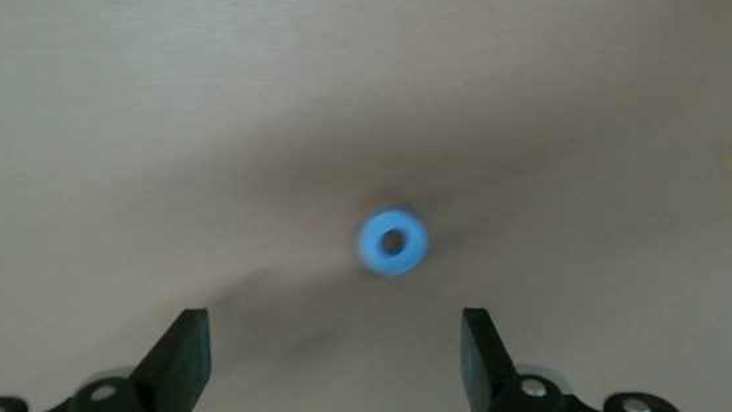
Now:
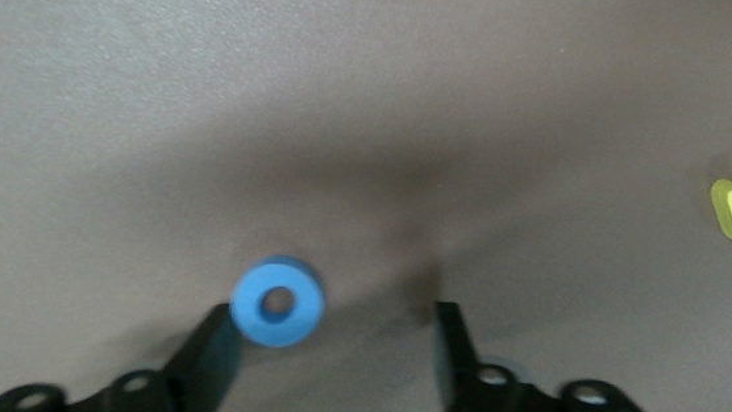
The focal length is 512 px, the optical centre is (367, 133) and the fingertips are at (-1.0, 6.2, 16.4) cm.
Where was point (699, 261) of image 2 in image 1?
[724, 216]
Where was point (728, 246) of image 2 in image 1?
out of view
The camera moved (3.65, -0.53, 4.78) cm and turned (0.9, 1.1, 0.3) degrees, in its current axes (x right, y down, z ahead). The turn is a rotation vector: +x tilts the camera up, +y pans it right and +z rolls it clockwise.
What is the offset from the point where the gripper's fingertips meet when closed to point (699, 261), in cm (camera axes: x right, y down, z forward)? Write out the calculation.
Same point in image 1: (724, 216)
Lens distortion: small
Corrected for the turn = (724, 216) rotated by (-0.9, -1.1, -0.3) degrees = (711, 221)
Parallax in y = 221 − 261 = -40 px
Pixels from centre = 221 − 133 = 88 px
Depth = (focal length × move down − pixels from centre × move ahead) / parallax = (512 × (-0.53) − 88 × 4.78) / (-40) = (-271.36 − 420.64) / (-40) = -692 / (-40) = 17.3 cm
Right of the camera ≈ 11.4 cm
Down from the camera ≈ 4.4 cm
Offset = (right, down, depth) − fingertips = (11.4, 4.4, 17.3) − (-1.0, 6.2, 16.4) = (12.4, -1.8, 0.9) cm
Is that point where the fingertips would close? no
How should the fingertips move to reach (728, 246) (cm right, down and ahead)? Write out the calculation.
Same point in image 1: out of view, so can't triangulate
Depth by eye ≈ 17.0 cm
Right of the camera ≈ 12.2 cm
Down from the camera ≈ 3.8 cm
Offset = (right, down, depth) − fingertips = (12.2, 3.8, 17.0) − (-1.0, 6.2, 16.4) = (13.2, -2.4, 0.6) cm
Is that point where the fingertips would close? no
